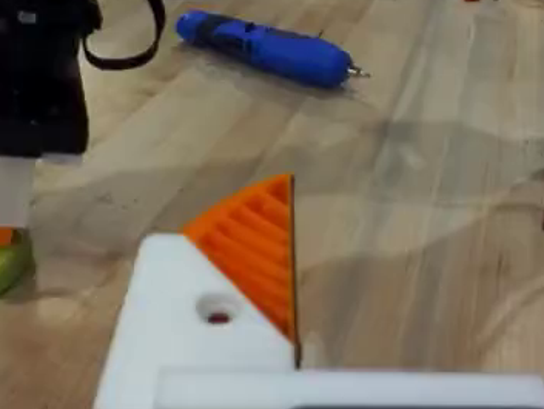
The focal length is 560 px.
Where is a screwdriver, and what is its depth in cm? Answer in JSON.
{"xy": [299, 57], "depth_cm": 56.7}
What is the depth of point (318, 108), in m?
0.555
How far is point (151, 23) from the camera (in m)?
0.691
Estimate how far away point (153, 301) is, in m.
0.131
